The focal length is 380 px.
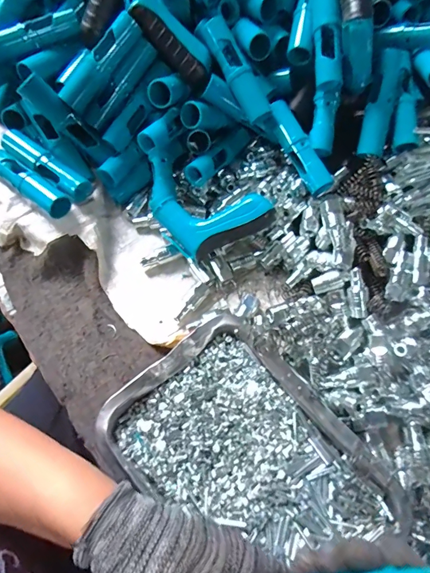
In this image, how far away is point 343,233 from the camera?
0.401m

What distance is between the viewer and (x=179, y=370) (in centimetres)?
39.0

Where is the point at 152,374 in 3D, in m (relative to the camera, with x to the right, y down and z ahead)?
(-0.061, 0.085, 0.373)

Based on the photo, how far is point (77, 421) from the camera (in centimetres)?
38.5

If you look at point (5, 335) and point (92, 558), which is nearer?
point (92, 558)

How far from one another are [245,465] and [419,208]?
341 millimetres

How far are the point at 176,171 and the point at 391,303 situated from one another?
1.059 ft

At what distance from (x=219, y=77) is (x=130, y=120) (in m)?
0.122

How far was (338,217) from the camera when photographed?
398 millimetres

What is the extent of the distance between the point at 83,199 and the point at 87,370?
0.668 feet

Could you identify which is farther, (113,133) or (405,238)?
(113,133)

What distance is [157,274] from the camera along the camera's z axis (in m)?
0.467

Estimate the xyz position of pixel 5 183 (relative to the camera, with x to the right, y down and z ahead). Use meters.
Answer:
(-0.255, -0.126, 0.466)

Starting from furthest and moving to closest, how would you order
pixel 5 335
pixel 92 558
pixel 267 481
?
pixel 5 335
pixel 267 481
pixel 92 558

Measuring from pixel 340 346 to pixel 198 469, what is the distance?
18.3cm

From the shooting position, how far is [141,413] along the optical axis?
1.221ft

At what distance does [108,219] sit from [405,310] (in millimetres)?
371

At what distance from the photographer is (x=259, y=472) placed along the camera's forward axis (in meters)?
0.356

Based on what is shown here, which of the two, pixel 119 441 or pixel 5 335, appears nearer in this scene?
pixel 119 441

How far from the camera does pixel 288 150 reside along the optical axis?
44.0 cm

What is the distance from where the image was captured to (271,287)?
0.461m

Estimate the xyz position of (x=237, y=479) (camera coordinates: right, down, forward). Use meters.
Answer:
(0.021, 0.176, 0.353)

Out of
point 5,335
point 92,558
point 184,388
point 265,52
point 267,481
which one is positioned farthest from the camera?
point 5,335
